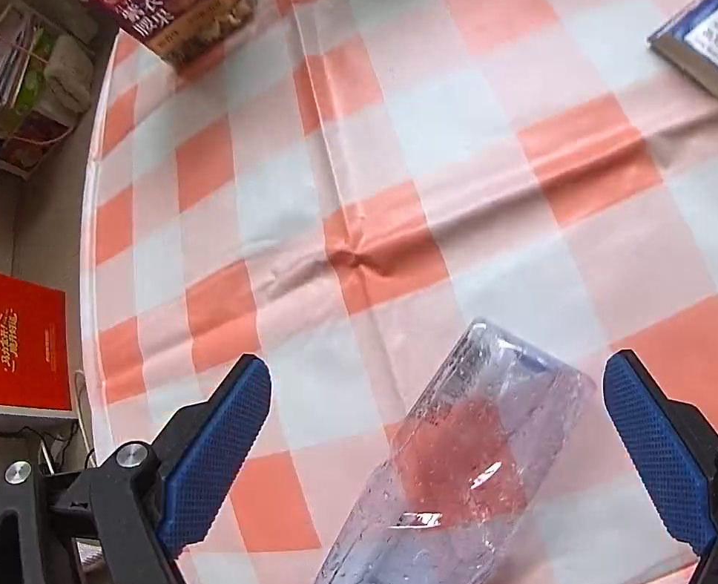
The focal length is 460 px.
(1) How far from the camera would you say pixel <650, 404> is?
Solution: ~78 mm.
(2) What's the distance to the tabletop at pixel <373, 103> from the camera position?
Solution: ~244 mm.
(3) Can you tell me whether pixel <186, 76> or the plastic bottle at pixel <447, 496> is closer to the camera?
Solution: The plastic bottle at pixel <447, 496>.
(4) How far is pixel <624, 84> from the plastic bottle at pixel <447, 496>?
Solution: ~216 mm.
(5) So which is further, pixel <604, 31> or pixel <282, 196>?
Solution: Pixel <282, 196>.
(6) Pixel <624, 84> — depth?
Solution: ~181 mm.
(7) Say how far pixel <604, 31> is from the tabletop at pixel <373, 103>.
Solution: ~137 mm.
